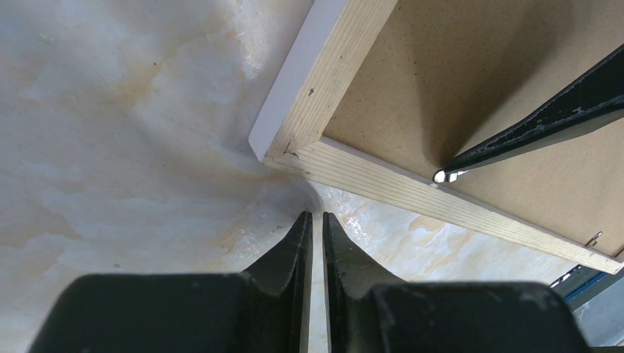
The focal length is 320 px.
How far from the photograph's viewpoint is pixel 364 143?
0.13 m

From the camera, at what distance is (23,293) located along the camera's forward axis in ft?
0.38

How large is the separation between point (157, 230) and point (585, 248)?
34.3 cm

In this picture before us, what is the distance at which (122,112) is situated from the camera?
0.10 metres

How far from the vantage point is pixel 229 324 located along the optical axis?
0.03 metres

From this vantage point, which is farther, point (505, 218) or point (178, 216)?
point (505, 218)

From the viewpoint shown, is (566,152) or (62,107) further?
(566,152)

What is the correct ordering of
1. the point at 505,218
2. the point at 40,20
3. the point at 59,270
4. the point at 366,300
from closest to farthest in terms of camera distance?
the point at 366,300 < the point at 40,20 < the point at 59,270 < the point at 505,218

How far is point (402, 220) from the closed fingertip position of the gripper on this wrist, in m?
0.06

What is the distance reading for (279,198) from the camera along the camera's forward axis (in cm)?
13.9

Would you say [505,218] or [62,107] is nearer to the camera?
[62,107]

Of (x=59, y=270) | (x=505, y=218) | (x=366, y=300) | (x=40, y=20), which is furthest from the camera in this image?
(x=505, y=218)

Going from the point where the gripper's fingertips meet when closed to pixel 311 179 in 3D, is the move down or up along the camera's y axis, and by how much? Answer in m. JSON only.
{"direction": "up", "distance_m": 0.018}

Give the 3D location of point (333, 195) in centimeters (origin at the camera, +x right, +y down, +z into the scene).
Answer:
(0.8, 0.9, 15.1)

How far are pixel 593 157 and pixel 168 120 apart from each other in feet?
0.86

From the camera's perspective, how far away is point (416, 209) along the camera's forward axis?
0.15 meters

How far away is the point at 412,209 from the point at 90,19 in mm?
135

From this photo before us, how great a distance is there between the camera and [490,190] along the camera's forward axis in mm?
183

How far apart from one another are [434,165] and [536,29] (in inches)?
2.84

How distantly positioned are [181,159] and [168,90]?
2.5 centimetres

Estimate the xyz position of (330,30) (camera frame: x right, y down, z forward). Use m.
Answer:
(0.004, -0.041, 0.090)

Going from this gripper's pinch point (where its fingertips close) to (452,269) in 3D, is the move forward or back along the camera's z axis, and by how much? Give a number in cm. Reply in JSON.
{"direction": "forward", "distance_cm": 9.0}

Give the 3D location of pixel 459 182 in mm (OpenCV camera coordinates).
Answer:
(75, 3, 167)

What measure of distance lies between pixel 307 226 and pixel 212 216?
42 mm

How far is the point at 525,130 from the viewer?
118 mm

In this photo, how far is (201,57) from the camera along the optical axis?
3.87 inches

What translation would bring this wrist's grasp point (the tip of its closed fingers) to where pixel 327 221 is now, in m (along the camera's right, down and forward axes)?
(0.004, -0.002, -0.026)
